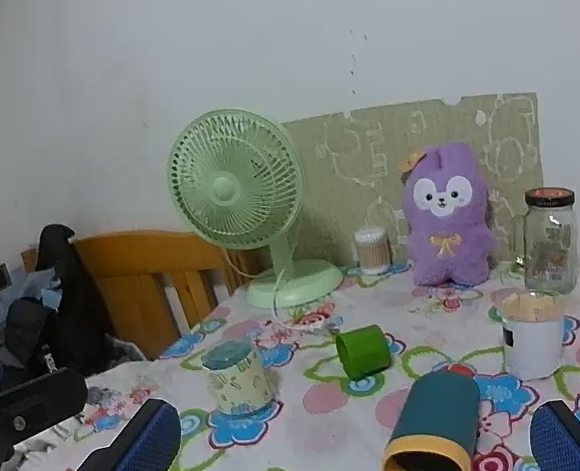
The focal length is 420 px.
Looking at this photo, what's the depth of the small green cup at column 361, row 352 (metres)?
0.425 metres.
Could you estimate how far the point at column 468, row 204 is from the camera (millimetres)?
581 millimetres.
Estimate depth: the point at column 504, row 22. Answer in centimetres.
54.3 centimetres.
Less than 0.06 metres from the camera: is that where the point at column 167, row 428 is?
No.
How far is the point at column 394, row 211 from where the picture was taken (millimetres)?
724 millimetres.
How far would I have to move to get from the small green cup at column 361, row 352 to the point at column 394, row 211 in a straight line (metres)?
0.358 metres.
